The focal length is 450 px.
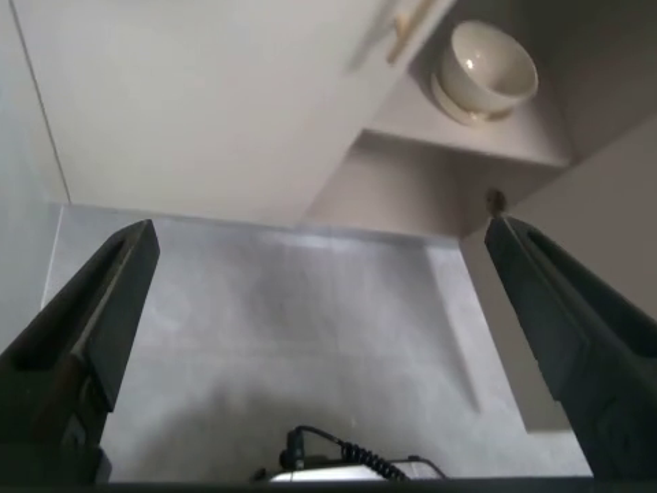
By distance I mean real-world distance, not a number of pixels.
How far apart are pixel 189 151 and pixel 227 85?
0.468 feet

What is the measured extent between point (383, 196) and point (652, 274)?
467mm

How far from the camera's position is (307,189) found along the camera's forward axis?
73.5 cm

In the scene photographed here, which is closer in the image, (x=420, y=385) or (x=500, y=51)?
(x=500, y=51)

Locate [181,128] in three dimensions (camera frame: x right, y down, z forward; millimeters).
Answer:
(-188, -151, 555)

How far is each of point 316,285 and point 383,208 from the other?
211mm

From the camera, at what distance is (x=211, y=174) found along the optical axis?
2.172ft

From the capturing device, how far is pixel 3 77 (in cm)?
44.2

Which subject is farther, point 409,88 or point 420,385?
point 420,385

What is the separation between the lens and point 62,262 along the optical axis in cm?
75.4

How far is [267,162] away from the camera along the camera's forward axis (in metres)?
0.65

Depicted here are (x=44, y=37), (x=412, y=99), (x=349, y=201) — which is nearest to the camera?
(x=44, y=37)

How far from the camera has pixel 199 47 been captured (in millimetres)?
439

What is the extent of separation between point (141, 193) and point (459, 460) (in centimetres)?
80.9

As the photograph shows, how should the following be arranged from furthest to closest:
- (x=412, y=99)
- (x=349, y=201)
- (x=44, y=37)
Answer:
(x=349, y=201)
(x=412, y=99)
(x=44, y=37)

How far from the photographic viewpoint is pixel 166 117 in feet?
1.74

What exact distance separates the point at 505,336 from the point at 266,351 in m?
0.46

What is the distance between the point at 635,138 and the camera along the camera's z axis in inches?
25.84

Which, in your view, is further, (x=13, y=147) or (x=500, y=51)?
(x=500, y=51)

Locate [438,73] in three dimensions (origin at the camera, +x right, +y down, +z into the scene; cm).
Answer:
(16.3, -26.0, 68.5)

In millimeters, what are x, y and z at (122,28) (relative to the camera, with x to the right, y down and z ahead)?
(-194, -206, 405)

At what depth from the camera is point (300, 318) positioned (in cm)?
90.3

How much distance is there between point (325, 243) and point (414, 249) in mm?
226
